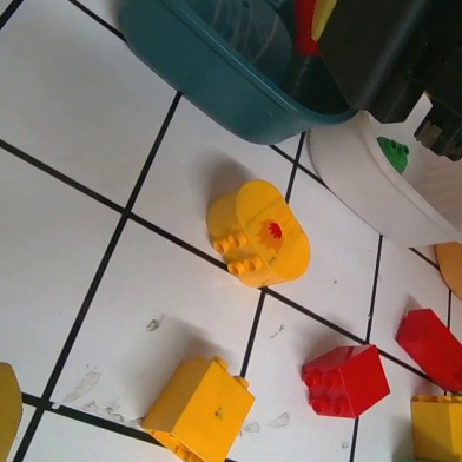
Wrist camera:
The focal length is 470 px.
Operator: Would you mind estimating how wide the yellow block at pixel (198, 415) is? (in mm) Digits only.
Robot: 41
